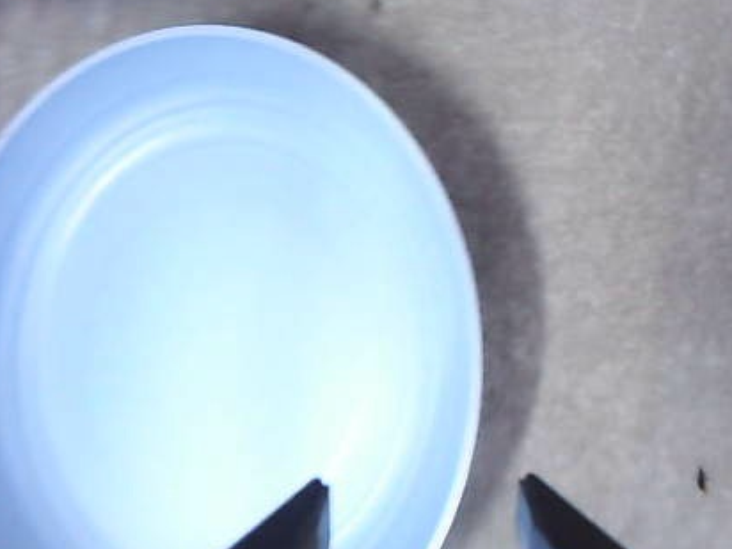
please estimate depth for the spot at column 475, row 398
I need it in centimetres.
19.5 centimetres
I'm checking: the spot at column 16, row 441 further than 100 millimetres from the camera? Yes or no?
Yes
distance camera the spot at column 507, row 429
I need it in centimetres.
22.1 centimetres
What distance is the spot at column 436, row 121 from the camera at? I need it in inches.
9.4 inches
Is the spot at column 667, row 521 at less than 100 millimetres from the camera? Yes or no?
No
